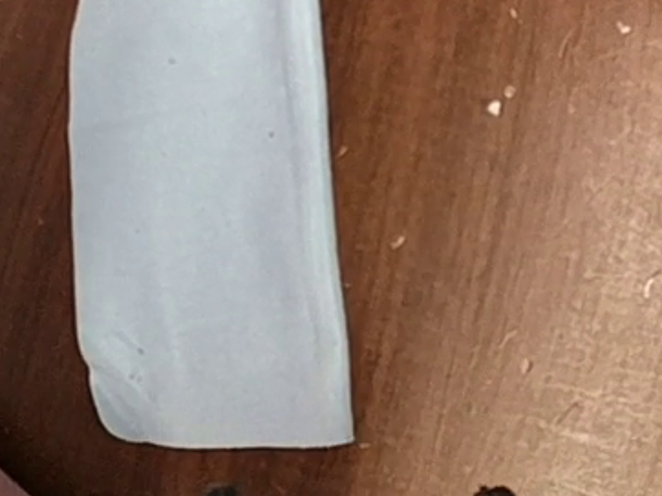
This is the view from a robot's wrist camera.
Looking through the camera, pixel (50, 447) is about 0.153 meters away.
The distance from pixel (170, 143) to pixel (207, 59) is 0.024 meters.
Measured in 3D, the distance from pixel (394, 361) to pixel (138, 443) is 0.070 meters.
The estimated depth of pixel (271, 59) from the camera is 0.148 meters.
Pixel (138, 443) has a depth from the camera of 0.152 meters.
